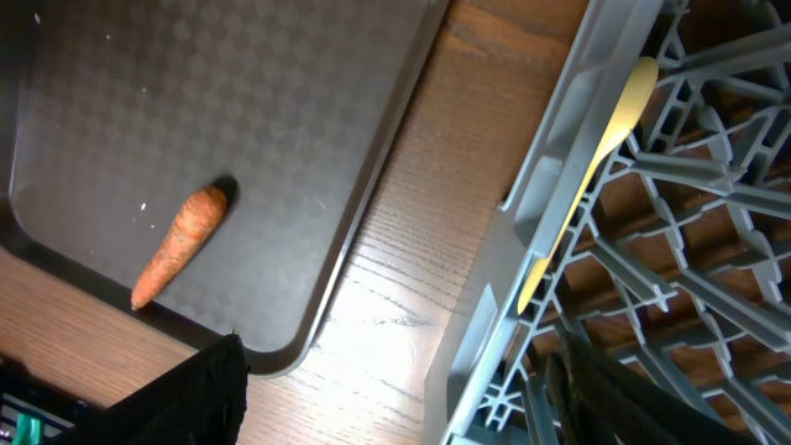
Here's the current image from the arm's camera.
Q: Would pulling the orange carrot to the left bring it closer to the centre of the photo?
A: no
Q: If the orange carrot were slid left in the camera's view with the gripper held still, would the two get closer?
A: no
